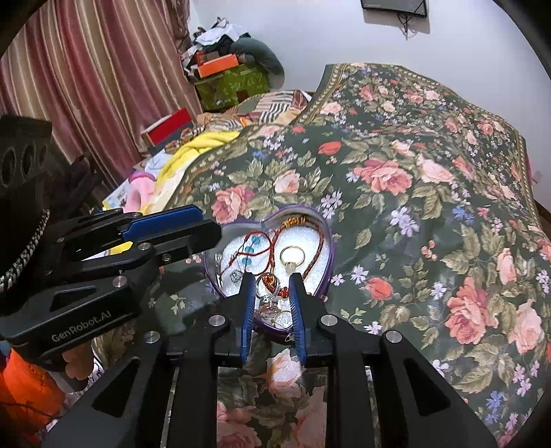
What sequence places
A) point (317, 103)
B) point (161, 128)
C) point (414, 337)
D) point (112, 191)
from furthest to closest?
point (112, 191) > point (161, 128) > point (317, 103) > point (414, 337)

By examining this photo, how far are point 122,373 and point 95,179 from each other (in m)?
1.646

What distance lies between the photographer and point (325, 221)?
172mm

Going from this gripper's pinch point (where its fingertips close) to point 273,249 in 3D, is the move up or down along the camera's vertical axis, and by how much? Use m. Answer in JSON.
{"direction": "up", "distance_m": 0.020}

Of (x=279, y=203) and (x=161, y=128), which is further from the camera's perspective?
(x=161, y=128)

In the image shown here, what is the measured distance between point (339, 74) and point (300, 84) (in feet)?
3.669

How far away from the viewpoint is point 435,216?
14.9 centimetres

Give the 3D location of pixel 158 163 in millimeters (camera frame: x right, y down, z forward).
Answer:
(-413, -243, 698)

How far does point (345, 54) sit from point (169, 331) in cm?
160.6

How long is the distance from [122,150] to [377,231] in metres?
1.740

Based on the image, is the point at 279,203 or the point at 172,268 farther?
the point at 279,203

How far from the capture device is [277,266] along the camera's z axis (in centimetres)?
15.5

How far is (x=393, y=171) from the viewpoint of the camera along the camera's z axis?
190 millimetres

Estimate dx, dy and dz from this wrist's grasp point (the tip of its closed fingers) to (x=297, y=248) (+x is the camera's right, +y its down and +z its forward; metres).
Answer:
(0.021, -0.020, 0.034)

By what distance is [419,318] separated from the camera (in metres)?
0.124

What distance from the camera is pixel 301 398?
108mm

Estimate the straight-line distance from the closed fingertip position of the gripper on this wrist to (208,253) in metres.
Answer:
0.065

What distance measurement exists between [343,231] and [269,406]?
155 mm

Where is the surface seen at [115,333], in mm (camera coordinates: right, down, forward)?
(-164, 113, 164)

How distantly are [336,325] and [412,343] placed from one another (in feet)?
0.332

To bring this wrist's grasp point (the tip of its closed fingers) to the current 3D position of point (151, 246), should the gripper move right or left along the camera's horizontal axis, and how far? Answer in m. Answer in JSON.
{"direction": "left", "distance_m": 0.060}

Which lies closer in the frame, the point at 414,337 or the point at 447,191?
the point at 414,337

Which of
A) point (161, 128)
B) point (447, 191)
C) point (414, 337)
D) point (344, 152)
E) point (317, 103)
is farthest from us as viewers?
point (161, 128)

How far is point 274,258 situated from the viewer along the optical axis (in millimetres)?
160

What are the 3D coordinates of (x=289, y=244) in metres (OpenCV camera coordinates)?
(0.017, 0.013, 0.167)

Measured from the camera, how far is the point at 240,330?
0.245 feet

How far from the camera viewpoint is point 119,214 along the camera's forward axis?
12.3cm
